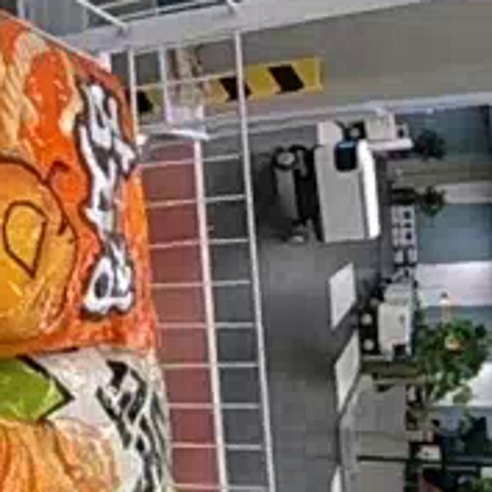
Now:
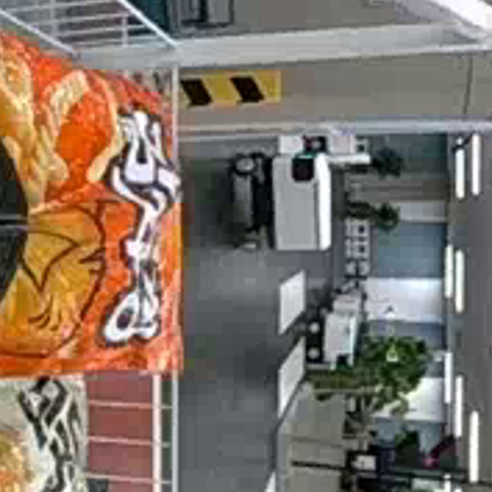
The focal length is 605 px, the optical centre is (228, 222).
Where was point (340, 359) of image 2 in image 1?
[397, 349]
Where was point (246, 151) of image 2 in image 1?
[285, 144]
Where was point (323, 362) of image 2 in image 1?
[380, 353]
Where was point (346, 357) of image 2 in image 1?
[403, 346]
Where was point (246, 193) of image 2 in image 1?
[288, 186]
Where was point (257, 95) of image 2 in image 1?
[296, 84]
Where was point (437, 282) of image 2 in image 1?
[491, 263]
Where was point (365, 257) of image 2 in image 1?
[413, 243]
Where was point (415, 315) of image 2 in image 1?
[470, 299]
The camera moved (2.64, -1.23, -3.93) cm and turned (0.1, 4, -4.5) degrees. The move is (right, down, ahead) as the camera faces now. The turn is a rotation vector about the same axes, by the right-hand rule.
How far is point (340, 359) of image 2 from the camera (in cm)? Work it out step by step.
Match in image 1: (397, 349)
Lens distortion: small
With the camera's turn undone = (397, 349) rotated by (-0.1, -4, 4.5) degrees = (342, 359)
Shift in x = 342 - 340 = 2 px, too small to triangulate
Depth ~ 872.2 cm
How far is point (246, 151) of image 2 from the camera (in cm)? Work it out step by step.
Match in image 1: (285, 144)
Lens distortion: small
With the camera's turn undone = (285, 144) rotated by (-0.1, -4, 4.5) degrees = (248, 148)
Shift in y = 148 - 151 = -3 px, too small to triangulate
Depth ~ 504.7 cm
